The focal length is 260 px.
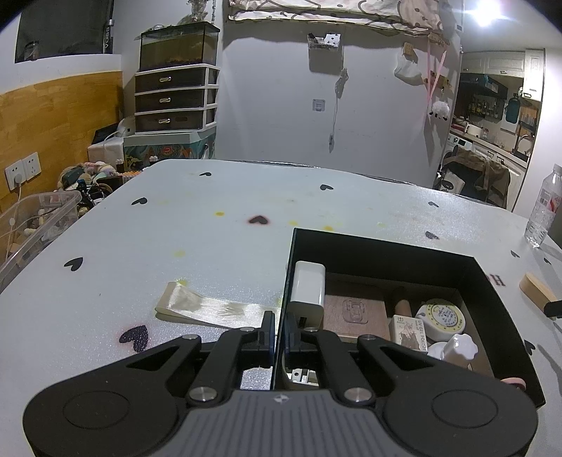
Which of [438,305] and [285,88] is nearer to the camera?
[438,305]

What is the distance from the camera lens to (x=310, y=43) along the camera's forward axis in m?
0.83

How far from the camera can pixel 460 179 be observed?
102.1cm

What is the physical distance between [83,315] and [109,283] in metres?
0.05

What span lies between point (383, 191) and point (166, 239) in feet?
1.45

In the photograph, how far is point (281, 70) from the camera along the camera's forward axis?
948mm

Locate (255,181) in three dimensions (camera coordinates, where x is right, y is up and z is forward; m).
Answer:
(-0.049, 0.146, 0.497)

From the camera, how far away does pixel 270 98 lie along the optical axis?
1031 millimetres

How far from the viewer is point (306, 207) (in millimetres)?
425

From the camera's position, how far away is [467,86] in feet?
6.78

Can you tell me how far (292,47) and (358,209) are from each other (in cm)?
93.7

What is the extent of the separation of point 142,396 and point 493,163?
1.53 m

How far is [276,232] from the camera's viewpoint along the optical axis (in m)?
0.35

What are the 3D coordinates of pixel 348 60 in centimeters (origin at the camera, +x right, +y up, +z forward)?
(29.6, 85.3, 88.4)

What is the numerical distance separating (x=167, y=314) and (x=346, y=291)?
0.17 metres

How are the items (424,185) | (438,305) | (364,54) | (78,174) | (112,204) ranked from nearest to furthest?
(438,305) < (112,204) < (78,174) < (364,54) < (424,185)

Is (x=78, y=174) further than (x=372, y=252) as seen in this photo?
Yes

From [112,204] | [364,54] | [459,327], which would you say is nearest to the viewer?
[459,327]

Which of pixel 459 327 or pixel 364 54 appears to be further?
pixel 364 54

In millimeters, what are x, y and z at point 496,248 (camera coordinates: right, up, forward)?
(430, 17, 389)

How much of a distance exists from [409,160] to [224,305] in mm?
1222

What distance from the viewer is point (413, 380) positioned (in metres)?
0.06

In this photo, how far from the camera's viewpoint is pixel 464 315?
0.22 meters
